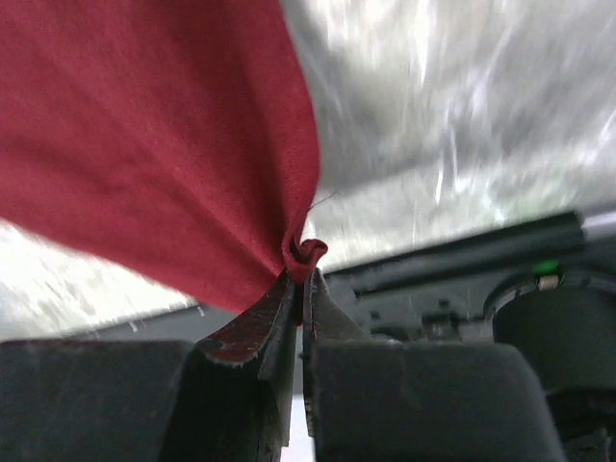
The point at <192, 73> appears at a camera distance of 15 cm.
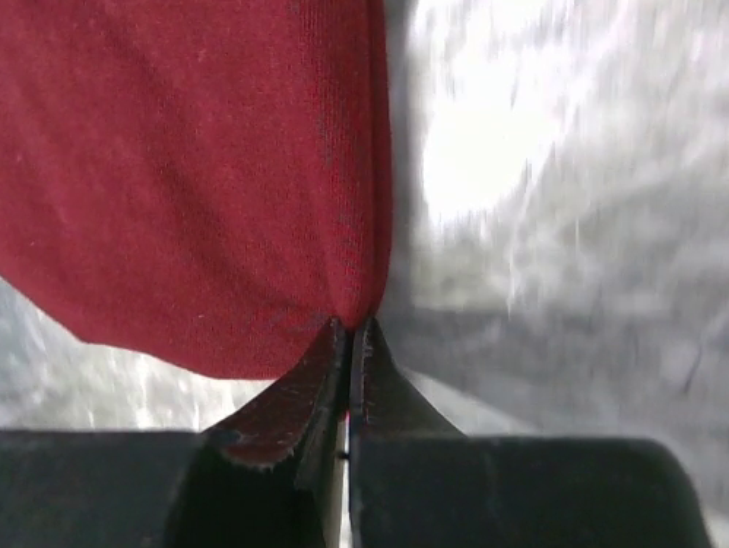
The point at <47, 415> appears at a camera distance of 31 cm.
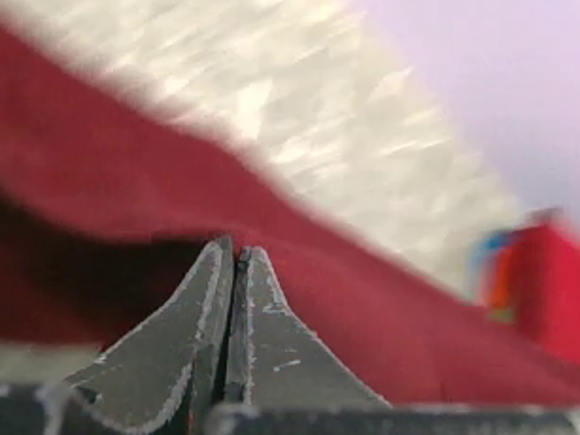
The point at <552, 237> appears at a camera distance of 79 cm.
